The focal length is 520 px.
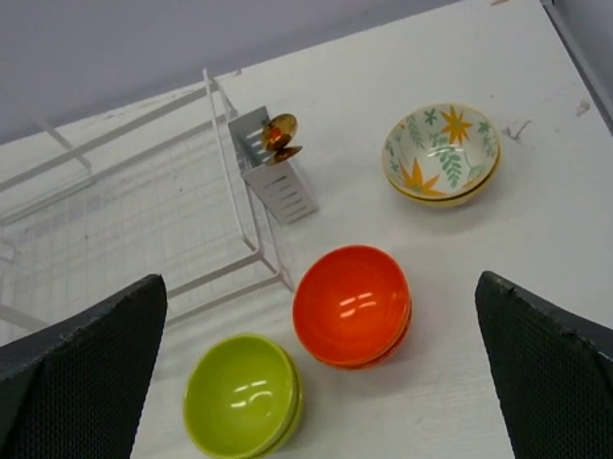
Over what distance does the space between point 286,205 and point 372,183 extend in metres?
0.109

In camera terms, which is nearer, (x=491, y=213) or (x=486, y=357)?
(x=486, y=357)

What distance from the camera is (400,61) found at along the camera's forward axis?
2.310 feet

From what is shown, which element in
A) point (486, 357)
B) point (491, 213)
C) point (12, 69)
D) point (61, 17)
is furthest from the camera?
point (12, 69)

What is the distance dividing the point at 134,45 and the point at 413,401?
0.631 metres

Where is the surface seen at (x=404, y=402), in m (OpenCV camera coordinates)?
(0.092, 0.162, 0.491)

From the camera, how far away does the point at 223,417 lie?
50.7 centimetres

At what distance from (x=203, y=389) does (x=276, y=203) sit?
0.208 m

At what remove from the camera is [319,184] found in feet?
2.117

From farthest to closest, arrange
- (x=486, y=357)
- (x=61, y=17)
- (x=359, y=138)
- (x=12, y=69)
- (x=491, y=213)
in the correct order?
(x=12, y=69), (x=61, y=17), (x=359, y=138), (x=491, y=213), (x=486, y=357)

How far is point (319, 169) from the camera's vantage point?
65.7 cm

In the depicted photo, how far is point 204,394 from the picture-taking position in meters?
0.508

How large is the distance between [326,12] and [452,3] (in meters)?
0.187

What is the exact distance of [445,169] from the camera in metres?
0.573

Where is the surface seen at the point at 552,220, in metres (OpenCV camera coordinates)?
(0.255, -0.010, 0.528)

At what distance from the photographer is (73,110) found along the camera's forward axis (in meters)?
0.872

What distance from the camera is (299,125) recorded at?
27.76 inches

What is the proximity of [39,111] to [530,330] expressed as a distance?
93.3 cm

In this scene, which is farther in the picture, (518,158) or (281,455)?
(518,158)

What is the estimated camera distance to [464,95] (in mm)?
641

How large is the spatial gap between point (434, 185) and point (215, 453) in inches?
13.62

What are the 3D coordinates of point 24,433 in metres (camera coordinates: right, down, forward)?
(-0.043, 0.031, 0.081)

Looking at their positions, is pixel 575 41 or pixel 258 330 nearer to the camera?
pixel 258 330
